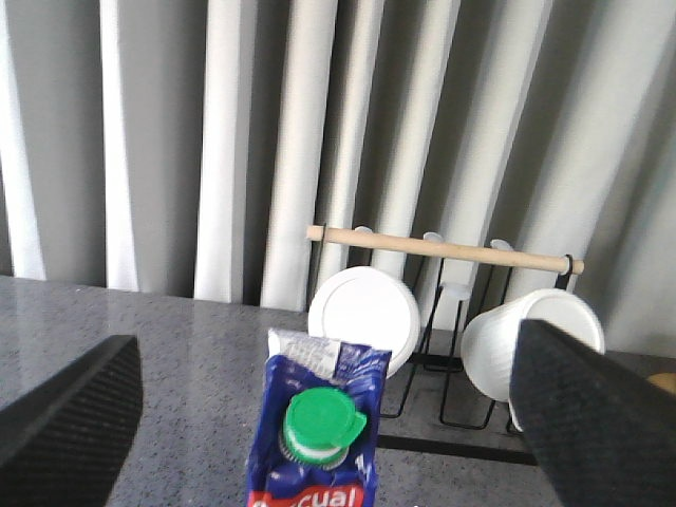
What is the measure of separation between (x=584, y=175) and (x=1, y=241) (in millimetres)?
699

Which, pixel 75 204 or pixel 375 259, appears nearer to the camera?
pixel 375 259

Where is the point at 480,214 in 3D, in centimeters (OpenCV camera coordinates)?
(15.9, -1.7, 58.3)

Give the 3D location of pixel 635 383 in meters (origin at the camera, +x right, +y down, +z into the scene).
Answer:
(0.043, 0.022, 0.075)

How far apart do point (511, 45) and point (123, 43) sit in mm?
386

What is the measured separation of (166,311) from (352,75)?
34.8cm

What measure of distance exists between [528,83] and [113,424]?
53.3 cm

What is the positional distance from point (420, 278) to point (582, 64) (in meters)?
0.28

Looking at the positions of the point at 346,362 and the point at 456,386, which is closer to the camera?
the point at 346,362

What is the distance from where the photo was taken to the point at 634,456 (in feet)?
0.23

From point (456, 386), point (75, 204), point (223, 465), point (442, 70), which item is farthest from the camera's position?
point (75, 204)

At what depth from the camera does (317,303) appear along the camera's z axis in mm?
406

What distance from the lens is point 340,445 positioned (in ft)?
0.71

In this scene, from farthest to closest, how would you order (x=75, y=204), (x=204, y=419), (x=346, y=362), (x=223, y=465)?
(x=75, y=204) > (x=204, y=419) > (x=223, y=465) > (x=346, y=362)

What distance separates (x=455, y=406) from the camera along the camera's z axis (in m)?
0.53

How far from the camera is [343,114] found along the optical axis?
0.53 m

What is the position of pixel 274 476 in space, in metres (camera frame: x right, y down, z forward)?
(-0.027, 0.103, 0.217)

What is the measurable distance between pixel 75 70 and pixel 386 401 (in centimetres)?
48.1

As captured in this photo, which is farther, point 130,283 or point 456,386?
point 130,283

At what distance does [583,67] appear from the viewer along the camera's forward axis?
1.782 feet

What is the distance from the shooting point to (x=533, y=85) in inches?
21.98

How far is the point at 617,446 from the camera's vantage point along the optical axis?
0.07 metres

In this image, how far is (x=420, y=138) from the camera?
538mm
